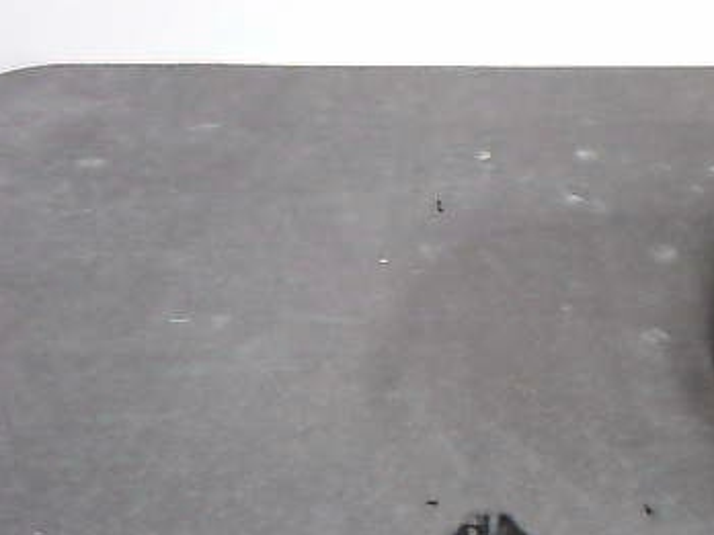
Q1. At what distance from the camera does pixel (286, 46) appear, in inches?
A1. 31.0 inches

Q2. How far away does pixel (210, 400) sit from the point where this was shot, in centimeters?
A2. 36.8 centimeters

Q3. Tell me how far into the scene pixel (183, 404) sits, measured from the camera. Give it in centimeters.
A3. 36.6 centimeters

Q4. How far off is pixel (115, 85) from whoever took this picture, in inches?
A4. 29.6 inches

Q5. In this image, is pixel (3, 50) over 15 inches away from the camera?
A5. yes

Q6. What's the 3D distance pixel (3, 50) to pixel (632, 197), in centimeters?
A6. 52.6 centimeters

